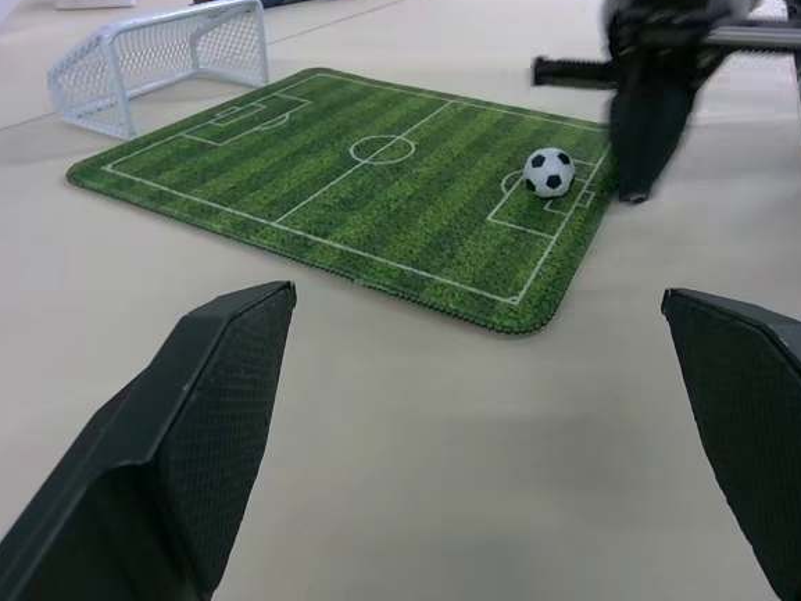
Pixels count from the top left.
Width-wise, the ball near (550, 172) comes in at 1 inch.
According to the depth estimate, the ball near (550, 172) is 10 inches from the camera.
